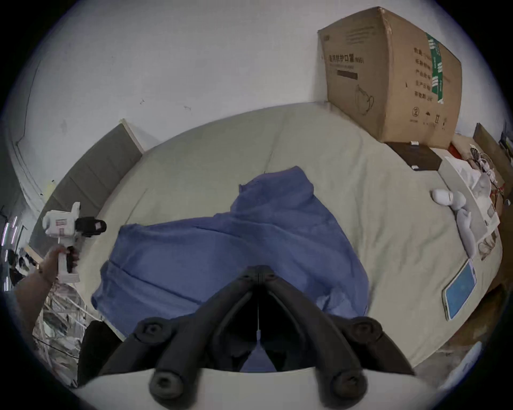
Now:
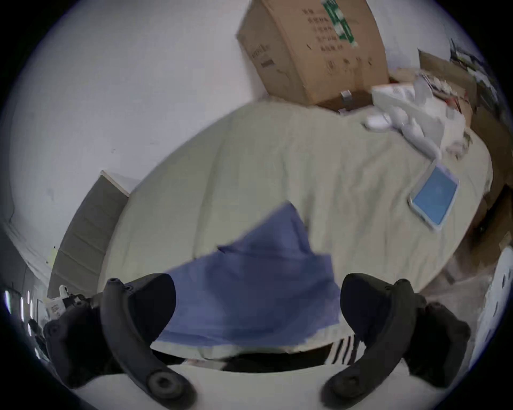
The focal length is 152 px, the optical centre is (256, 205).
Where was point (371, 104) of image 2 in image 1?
[436, 170]
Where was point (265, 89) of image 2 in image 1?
[327, 95]
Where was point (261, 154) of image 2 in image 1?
[331, 179]
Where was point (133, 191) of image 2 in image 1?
[150, 149]
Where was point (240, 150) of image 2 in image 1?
[303, 161]
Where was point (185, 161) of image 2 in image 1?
[222, 141]
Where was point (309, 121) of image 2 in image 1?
[382, 161]
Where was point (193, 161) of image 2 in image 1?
[235, 147]
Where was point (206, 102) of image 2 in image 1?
[263, 85]
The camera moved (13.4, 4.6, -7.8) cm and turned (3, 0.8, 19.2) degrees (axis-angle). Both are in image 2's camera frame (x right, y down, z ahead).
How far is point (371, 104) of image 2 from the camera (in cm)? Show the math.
Same point in image 1: (436, 170)
Lens distortion: too large to triangulate
Depth ~ 35.7 cm
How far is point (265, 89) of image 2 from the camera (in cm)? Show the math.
Same point in image 1: (327, 95)
Lens distortion: too large to triangulate
Depth ~ 84.3 cm
